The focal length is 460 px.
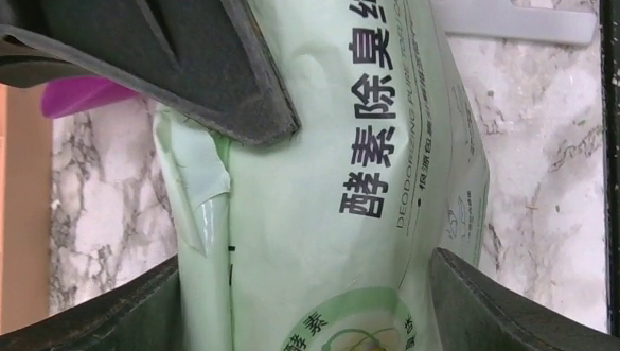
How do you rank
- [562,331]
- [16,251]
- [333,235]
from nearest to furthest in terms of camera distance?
[562,331]
[333,235]
[16,251]

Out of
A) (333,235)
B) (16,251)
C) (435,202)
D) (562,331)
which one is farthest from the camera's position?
(16,251)

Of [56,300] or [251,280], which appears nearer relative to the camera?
[251,280]

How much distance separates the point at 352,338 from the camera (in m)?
0.115

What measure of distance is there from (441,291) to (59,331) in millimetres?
93

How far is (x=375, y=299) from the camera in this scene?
117mm

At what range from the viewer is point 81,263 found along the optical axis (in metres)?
0.359

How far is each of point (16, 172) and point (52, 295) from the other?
9.7cm

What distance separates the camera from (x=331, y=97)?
4.65 inches

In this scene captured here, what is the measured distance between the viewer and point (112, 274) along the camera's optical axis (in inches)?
13.84

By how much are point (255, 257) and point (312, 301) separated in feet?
0.058

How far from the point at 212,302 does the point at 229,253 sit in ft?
0.041

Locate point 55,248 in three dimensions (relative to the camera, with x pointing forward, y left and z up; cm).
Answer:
(36.6, 19.7, -5.7)

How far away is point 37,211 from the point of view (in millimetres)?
359

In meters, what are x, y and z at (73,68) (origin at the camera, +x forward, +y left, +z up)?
(0.163, 0.080, 0.036)

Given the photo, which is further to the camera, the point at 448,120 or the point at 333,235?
the point at 448,120

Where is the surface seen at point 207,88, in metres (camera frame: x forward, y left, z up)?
(0.119, 0.026, 0.022)

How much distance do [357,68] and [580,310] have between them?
0.250 metres

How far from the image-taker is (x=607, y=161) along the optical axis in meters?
0.285

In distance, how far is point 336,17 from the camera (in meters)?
0.117

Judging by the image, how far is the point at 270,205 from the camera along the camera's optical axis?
115mm

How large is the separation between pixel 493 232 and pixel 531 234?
0.024 meters

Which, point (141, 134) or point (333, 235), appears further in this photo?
point (141, 134)
